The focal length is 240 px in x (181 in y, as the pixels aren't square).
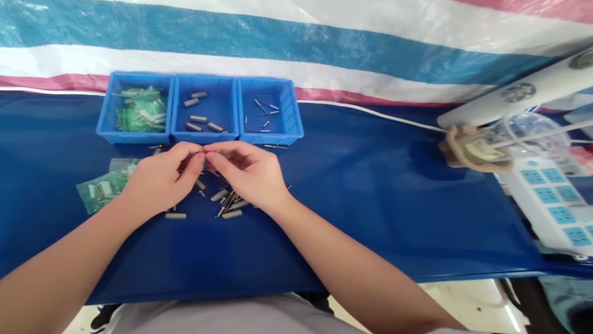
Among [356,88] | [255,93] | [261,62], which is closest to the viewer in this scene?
[261,62]

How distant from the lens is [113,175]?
28.1cm

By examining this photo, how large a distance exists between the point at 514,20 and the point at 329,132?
1.237ft

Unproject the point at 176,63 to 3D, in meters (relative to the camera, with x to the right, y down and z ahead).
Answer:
(-0.179, -0.212, 0.321)

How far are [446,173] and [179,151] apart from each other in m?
0.538

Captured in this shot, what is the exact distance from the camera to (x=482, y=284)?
1431 millimetres

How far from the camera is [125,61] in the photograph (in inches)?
11.28

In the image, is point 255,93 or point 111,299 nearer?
point 111,299

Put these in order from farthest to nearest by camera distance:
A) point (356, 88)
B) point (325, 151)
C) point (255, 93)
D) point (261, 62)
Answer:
1. point (325, 151)
2. point (356, 88)
3. point (255, 93)
4. point (261, 62)

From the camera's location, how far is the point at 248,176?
281 mm

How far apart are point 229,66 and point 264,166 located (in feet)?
0.783

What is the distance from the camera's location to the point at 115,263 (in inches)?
10.48

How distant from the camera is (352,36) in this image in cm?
35.2

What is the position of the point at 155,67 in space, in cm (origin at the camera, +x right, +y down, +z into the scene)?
(-21.1, -20.4, 31.5)

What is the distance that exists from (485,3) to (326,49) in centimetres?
16.9

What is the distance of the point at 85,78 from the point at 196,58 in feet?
0.609

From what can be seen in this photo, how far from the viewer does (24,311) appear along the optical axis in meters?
0.160

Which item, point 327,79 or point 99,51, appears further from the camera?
point 327,79

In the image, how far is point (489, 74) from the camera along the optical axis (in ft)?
1.618

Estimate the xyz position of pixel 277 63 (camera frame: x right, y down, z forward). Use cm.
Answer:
(-3.2, -22.0, 38.2)

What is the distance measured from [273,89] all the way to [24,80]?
401mm

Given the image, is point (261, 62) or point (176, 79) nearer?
point (176, 79)

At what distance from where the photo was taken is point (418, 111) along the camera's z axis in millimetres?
568
